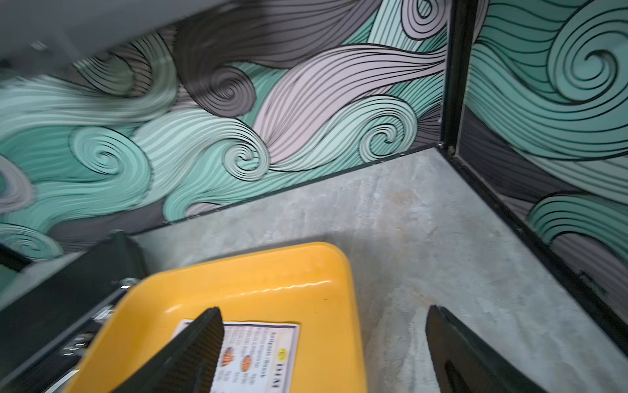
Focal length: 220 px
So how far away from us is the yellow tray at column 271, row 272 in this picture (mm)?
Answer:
347
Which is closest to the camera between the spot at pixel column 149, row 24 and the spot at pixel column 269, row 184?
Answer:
spot at pixel column 149, row 24
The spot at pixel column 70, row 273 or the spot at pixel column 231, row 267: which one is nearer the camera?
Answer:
spot at pixel column 231, row 267
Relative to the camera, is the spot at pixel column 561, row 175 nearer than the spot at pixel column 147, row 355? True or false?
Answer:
true
